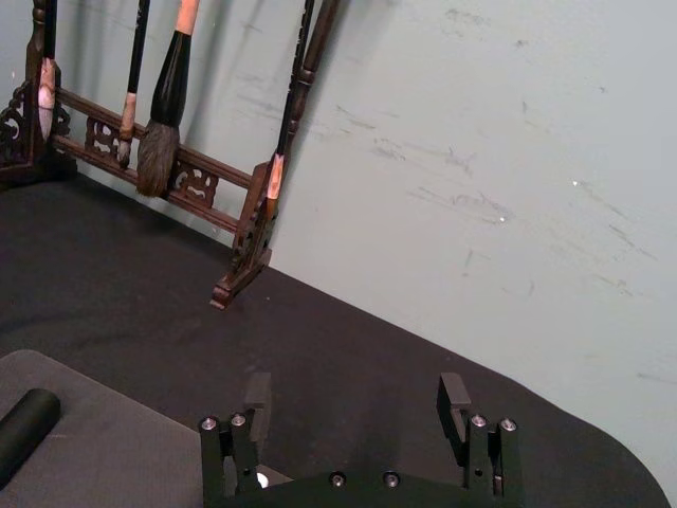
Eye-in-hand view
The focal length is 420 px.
At what distance from the camera does the surface at column 126, row 391 appear?
A. 12.8 centimetres
B. 26.2 centimetres
-> B.
What's the 3D distance the surface at column 84, row 215 to the surface at column 433, row 424?
A. 38.1 centimetres
B. 26.3 centimetres
C. 55.4 centimetres
-> A.
If I drew a straight line from the surface at column 610, row 450 to the surface at column 335, row 395, how long would it be?
A. 26.9 centimetres
B. 18.6 centimetres
C. 38.9 centimetres
-> A.
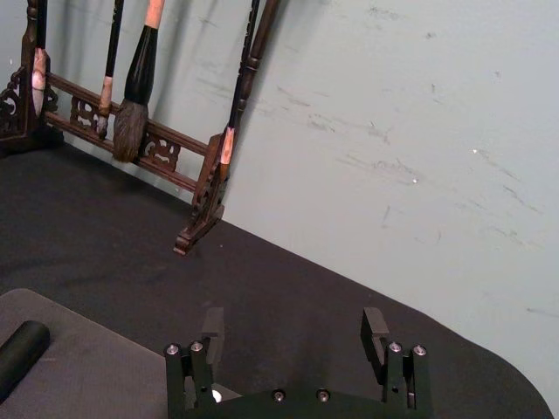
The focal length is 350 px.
At what distance from the camera does the surface at column 286, row 278 appear?
A. 38.7 centimetres
B. 71.6 centimetres
-> A.
What's the 3D distance the surface at column 489, row 280 to the surface at column 327, row 20?
A. 8.5 centimetres
B. 16.6 centimetres
C. 4.3 centimetres
D. 32.6 centimetres
-> D.
If I drew a straight line from the surface at column 390, row 147 to the surface at column 488, row 72, how long would it be?
A. 2.5 centimetres
B. 10.7 centimetres
C. 5.2 centimetres
-> B.
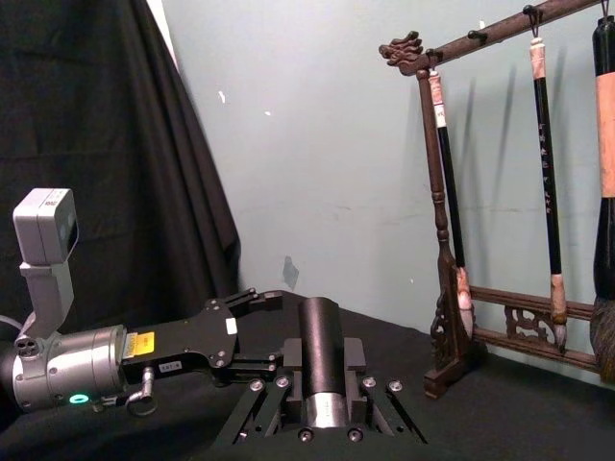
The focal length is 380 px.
At what distance from the camera does the surface at column 188, row 249 appear?
A. 52.2 centimetres
B. 163.8 centimetres
C. 92.5 centimetres
D. 29.5 centimetres
-> C.
What's the 3D distance the surface at column 157, row 31 to the surface at column 212, row 289?
A. 136.5 centimetres
B. 65.0 centimetres
-> B.
If I drew a straight line from the surface at column 188, row 249 to the surface at column 464, row 181, how long would it be?
A. 49.3 centimetres
B. 69.1 centimetres
-> B.
